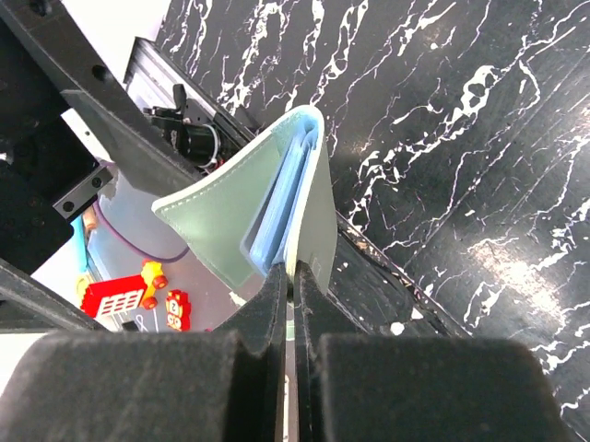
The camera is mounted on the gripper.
i need the depth for the spot at pixel (308, 41)
Report lengths in cm.
=> 43.8
i need the depth for the spot at pixel (314, 74)
Report lengths in cm.
=> 43.5
i need the depth for the spot at pixel (72, 191)
Report lengths in cm.
=> 19.1
i need the depth for the spot at pixel (142, 173)
Report lengths in cm.
=> 17.9
i need the depth for the spot at pixel (466, 99)
Report lengths in cm.
=> 33.0
i need the depth for the spot at pixel (552, 32)
Report lengths in cm.
=> 28.6
